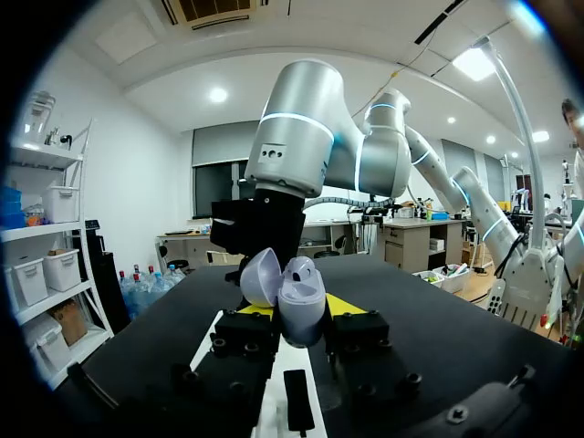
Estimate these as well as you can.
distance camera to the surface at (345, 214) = 286 cm.
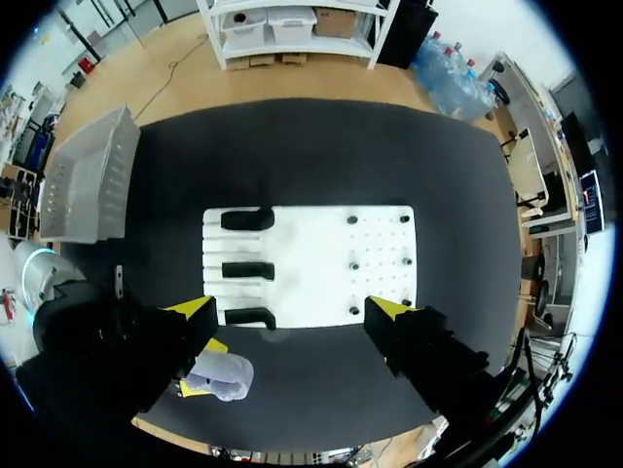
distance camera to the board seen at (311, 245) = 26 cm.
